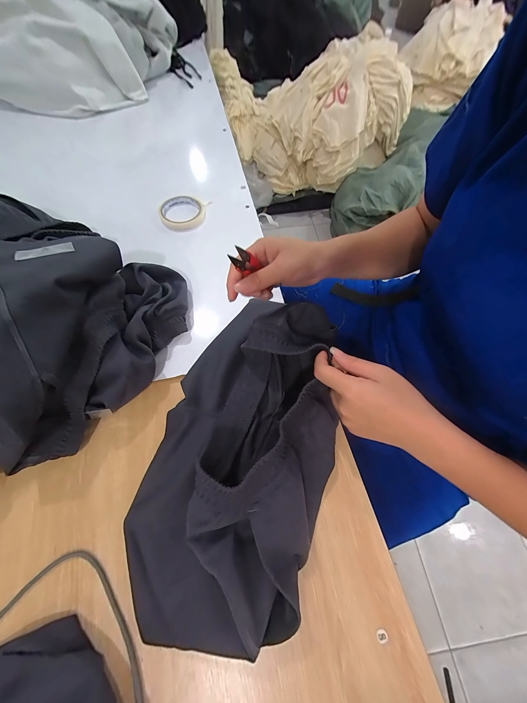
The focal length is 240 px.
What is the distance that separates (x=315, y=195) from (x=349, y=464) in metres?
1.72

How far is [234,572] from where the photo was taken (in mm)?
228

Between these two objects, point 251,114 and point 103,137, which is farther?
point 251,114

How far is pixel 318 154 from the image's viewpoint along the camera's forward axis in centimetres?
130.3

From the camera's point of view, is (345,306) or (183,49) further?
(183,49)

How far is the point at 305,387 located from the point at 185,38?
123.9cm

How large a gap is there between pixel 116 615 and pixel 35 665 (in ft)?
0.22

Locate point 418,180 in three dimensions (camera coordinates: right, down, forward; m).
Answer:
(0.776, -0.859, 1.183)

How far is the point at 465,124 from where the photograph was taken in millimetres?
231

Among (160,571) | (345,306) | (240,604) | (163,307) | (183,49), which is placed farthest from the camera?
(183,49)

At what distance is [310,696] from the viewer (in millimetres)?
233

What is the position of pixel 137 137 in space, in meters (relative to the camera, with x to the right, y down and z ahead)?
(-0.424, -0.718, 0.791)

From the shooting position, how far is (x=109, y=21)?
580 millimetres

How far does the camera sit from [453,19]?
55.49 inches

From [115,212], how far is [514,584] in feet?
7.17

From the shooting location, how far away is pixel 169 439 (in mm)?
305

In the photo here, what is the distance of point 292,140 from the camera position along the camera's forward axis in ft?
4.14

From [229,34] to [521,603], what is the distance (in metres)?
3.52

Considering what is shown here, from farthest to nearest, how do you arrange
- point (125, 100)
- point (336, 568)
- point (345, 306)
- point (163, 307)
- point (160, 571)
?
point (125, 100) > point (345, 306) > point (163, 307) > point (336, 568) > point (160, 571)

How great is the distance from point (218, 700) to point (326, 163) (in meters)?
1.81

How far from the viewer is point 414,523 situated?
1.220 feet

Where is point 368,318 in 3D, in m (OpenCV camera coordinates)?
(0.185, -0.058, 0.416)
